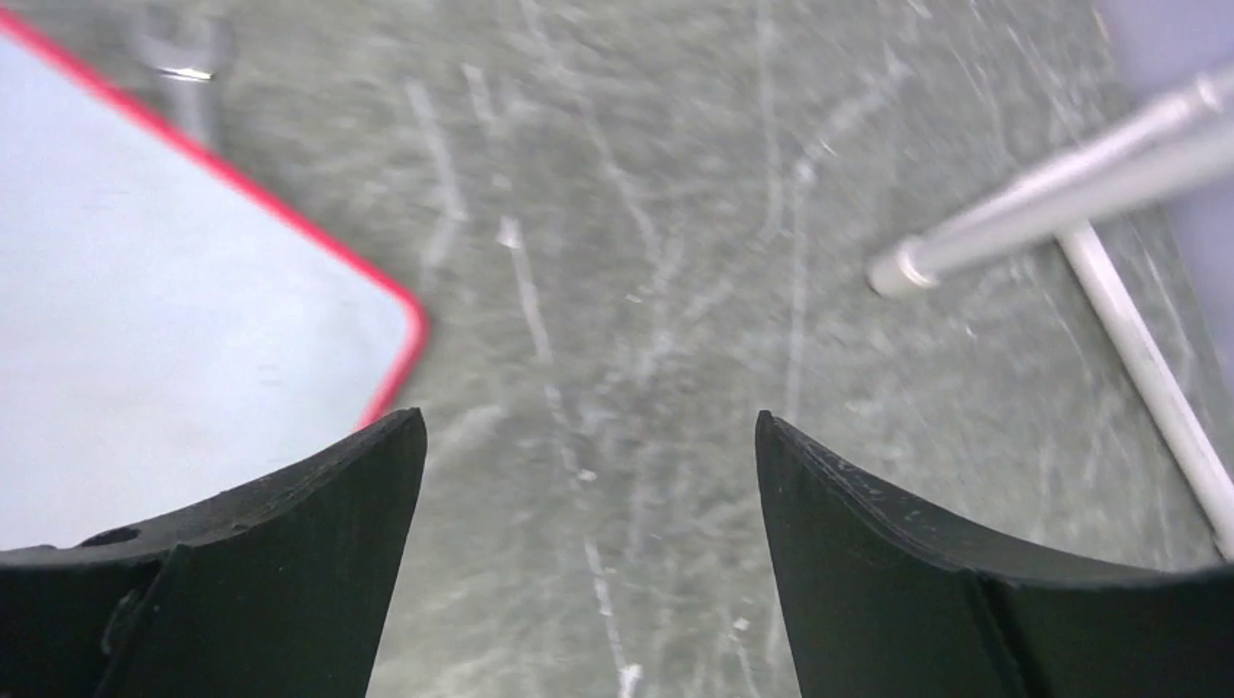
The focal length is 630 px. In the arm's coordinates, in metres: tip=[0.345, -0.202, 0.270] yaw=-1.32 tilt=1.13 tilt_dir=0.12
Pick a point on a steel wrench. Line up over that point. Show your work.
Steel wrench: at (186, 61)
Where the gripper would land: (495, 468)
Gap right in the picture ~ -0.198 m
Gap up in the picture ~ 0.239 m
Picture right, in the arm's axes = (cos(yaw), sin(yaw)) = (cos(-1.32), sin(-1.32)) = (0.248, -0.969)
Picture up, in the arm's axes = (-sin(yaw), cos(yaw)) = (0.969, 0.248)
Move = gap right * picture right + gap up * picture up = -0.198 * (0.248, -0.969) + 0.239 * (0.969, 0.248) = (0.182, 0.251) m
Target = tip + move = (0.345, -0.202) + (0.182, 0.251) = (0.527, 0.049) m
Length of the move = sqrt(0.182**2 + 0.251**2) = 0.310 m
Lined up before the move (within 0.02 m)? 0.310 >= 0.02, so no
